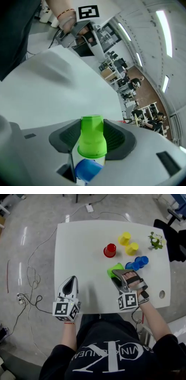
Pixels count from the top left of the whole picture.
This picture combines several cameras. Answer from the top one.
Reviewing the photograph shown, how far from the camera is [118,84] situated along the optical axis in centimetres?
483.5

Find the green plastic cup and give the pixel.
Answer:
[92,136]

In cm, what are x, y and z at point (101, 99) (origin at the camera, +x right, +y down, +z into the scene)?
(4.4, 3.4, 27.7)

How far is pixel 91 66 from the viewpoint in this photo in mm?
2336

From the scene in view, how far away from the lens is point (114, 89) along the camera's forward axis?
3.307 m

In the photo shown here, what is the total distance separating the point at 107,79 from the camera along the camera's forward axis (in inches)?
111.38

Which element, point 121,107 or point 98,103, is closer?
point 98,103

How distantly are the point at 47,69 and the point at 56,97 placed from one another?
94mm

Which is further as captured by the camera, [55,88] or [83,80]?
[83,80]

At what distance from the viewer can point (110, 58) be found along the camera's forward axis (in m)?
3.326

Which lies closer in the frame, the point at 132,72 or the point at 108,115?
the point at 108,115

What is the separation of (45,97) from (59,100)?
0.035 metres

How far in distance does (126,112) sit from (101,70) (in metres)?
2.485

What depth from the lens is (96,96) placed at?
26.1 cm

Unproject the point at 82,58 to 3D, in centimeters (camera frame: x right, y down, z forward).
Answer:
(-43.0, -153.4, 214.2)

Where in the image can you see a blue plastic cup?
(86, 170)

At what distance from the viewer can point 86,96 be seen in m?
0.211

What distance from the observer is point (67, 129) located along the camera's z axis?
0.062m

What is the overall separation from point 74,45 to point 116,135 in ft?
0.799
